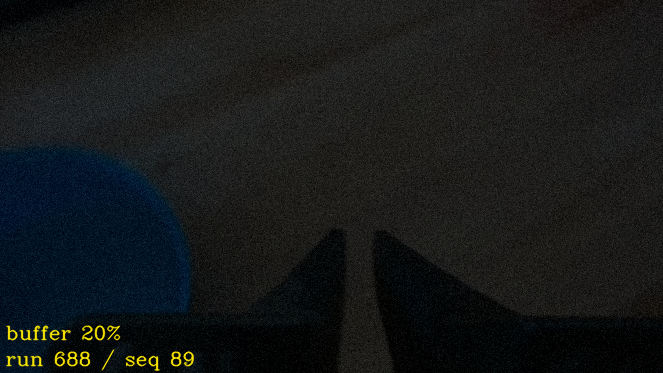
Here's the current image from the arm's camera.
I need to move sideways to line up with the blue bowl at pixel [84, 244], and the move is fifteen centimetres left.
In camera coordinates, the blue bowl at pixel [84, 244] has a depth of eighteen centimetres.
